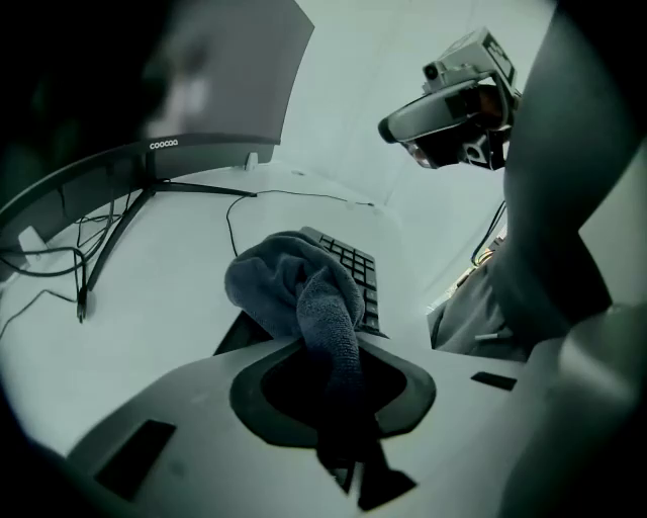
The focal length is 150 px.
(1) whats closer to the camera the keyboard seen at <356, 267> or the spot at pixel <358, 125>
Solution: The keyboard seen at <356, 267>.
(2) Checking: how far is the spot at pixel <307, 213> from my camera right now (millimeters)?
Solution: 334 mm.
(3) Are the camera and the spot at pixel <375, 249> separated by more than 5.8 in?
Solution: Yep.
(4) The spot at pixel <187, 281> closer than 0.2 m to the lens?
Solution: Yep.
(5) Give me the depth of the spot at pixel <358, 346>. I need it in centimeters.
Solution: 8.4 cm.
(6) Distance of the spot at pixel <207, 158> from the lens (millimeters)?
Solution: 281 mm.
